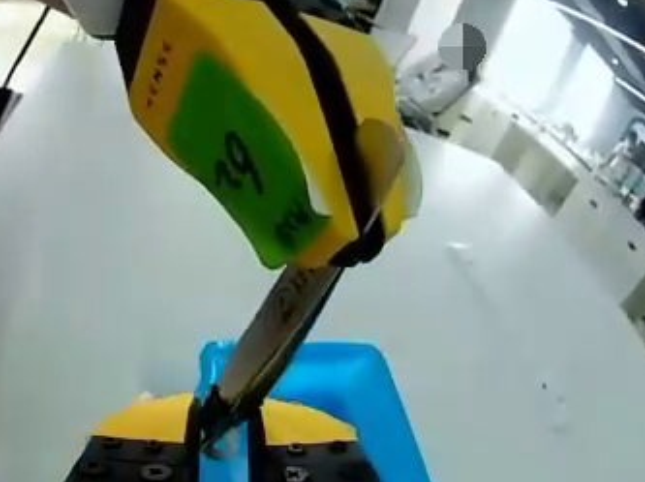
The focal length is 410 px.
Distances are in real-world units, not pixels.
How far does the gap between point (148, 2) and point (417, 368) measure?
344 mm

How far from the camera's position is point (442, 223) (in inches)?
23.97

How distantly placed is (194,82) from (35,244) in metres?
0.275

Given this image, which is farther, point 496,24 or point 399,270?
point 496,24

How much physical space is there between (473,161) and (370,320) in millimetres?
800

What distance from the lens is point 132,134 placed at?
0.424 metres

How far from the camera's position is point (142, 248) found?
0.304m

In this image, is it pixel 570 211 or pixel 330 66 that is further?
pixel 570 211

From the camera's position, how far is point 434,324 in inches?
15.94

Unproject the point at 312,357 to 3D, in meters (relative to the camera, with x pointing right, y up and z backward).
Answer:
(-0.004, -0.070, -0.243)

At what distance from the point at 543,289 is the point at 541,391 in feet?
0.830

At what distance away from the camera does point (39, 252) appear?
0.248 metres

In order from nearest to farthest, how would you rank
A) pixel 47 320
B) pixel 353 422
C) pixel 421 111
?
pixel 47 320, pixel 353 422, pixel 421 111

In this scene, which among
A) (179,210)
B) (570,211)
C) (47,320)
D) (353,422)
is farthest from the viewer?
(570,211)

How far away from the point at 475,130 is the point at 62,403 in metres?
3.416

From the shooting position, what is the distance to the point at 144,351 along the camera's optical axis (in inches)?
9.36

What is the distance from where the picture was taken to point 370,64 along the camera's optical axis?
0.076 metres

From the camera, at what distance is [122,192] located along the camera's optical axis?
13.42 inches

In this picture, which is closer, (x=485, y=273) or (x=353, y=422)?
(x=353, y=422)

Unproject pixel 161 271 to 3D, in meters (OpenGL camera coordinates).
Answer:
(-0.122, -0.025, -0.295)

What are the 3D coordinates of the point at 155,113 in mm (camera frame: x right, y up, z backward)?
(-28, 22, -63)

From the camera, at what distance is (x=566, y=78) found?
447.0 centimetres

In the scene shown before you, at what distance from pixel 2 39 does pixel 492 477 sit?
332.5cm
